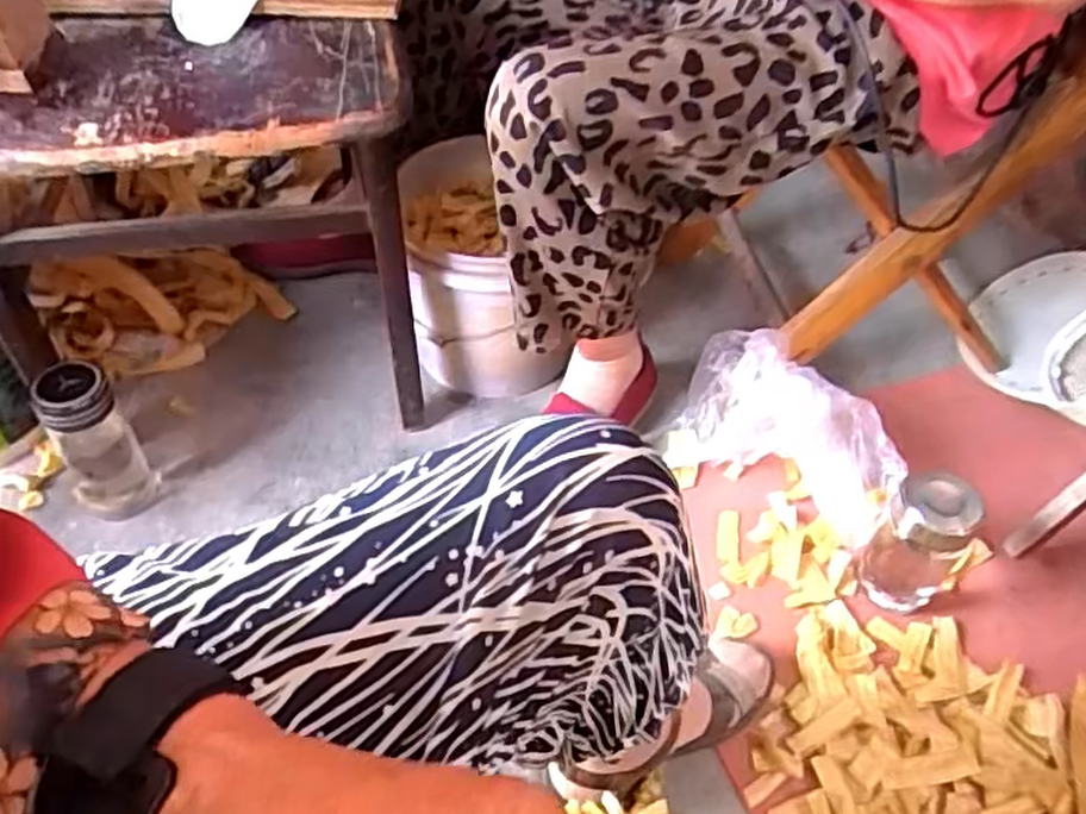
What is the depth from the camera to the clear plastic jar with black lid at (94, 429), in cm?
87.6
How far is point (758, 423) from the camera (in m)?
0.870
